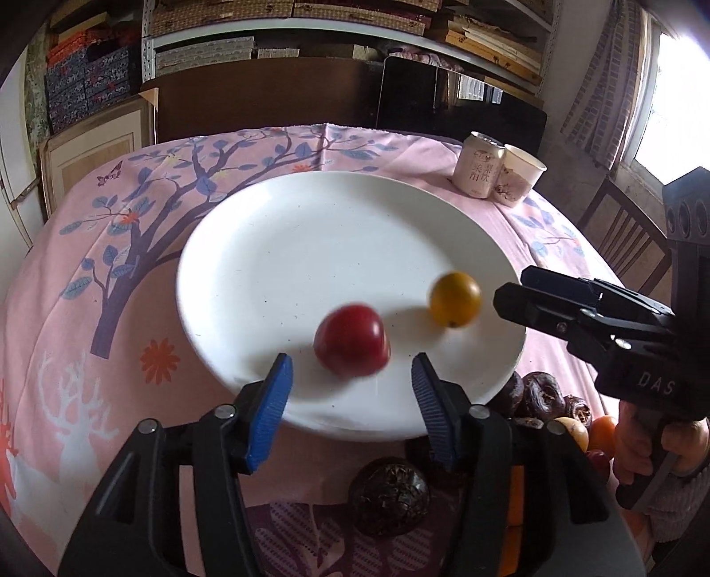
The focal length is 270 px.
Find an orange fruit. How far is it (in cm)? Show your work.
Pixel: (455, 298)
Opposite edges: (455, 271), (455, 328)
Span in pixels = 328 − 271 = 57 px
True span ≈ 3.9 cm
Depth = focal length × true span ÷ span in pixels = 270 × 3.9 ÷ 57 = 18.5 cm
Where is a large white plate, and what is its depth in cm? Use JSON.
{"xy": [311, 249], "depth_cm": 22.2}
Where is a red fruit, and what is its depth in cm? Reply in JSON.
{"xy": [352, 340], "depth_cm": 13.1}
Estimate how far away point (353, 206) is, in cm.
26.8
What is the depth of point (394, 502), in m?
0.09
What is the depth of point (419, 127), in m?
0.95
